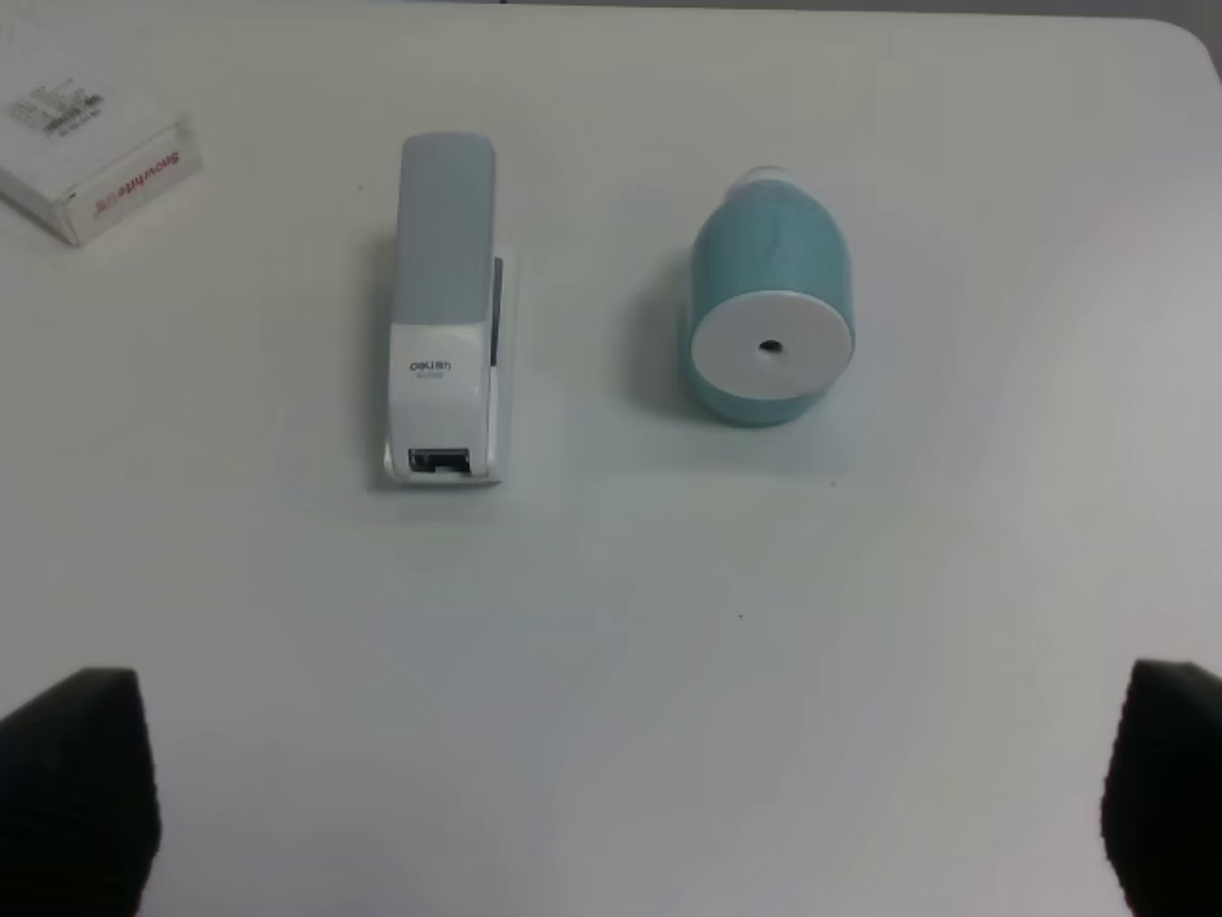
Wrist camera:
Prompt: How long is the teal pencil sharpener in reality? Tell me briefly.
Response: About 10.0cm, I think.

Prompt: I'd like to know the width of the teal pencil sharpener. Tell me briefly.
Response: It measures about 5.8cm.

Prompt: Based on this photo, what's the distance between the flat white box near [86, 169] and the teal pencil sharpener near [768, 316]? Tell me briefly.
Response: Roughly 31.9cm in a straight line.

